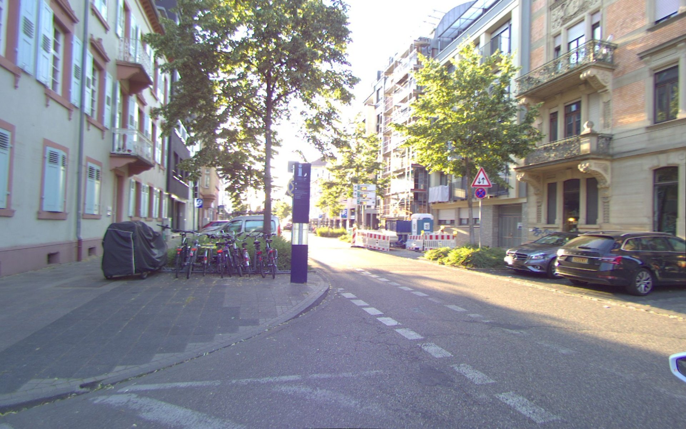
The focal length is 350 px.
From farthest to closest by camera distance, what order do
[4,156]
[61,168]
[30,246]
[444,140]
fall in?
[444,140]
[61,168]
[30,246]
[4,156]

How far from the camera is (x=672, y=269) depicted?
8902 millimetres

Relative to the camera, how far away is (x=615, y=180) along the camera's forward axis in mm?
14892

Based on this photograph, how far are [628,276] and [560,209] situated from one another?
10.2 m

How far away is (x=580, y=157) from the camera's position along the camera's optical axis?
15185 millimetres

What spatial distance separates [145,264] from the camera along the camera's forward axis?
322 inches

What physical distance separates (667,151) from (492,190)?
8996 mm

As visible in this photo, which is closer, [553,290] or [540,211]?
[553,290]

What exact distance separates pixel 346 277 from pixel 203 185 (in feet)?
127

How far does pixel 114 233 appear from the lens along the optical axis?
7628 millimetres

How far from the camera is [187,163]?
1286 cm

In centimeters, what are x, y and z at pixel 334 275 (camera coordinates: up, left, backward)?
(-161, 31, -1015)

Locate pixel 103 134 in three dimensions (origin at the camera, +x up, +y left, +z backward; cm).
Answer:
(291, 886, -1288)

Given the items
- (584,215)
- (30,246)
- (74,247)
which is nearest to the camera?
(30,246)

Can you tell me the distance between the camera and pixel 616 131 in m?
14.9

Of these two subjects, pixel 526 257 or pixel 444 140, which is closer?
pixel 526 257

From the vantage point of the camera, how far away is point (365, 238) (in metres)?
22.4

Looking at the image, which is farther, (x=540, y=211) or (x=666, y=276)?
(x=540, y=211)

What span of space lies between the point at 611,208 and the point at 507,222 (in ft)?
22.3

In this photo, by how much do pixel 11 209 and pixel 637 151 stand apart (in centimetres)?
2022

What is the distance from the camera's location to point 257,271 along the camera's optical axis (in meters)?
9.67

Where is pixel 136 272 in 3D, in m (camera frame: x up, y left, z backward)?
(-1.32, 5.22, -8.77)

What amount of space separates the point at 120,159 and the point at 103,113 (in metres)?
1.65
